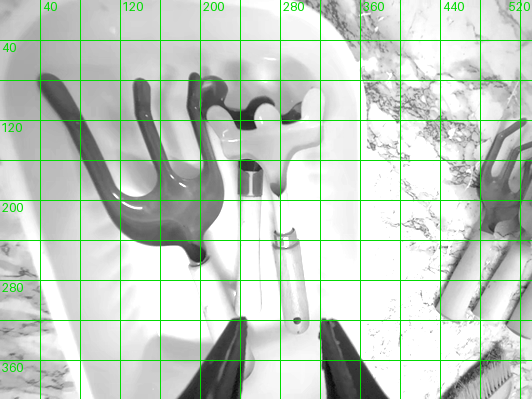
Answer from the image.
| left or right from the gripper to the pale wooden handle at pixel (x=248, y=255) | left |
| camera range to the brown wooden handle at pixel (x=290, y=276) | 18 cm |
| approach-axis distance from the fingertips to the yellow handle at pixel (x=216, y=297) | 5 cm |
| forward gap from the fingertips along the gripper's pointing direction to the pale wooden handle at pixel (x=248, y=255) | 7 cm |
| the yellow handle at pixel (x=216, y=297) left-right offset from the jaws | left by 5 cm |
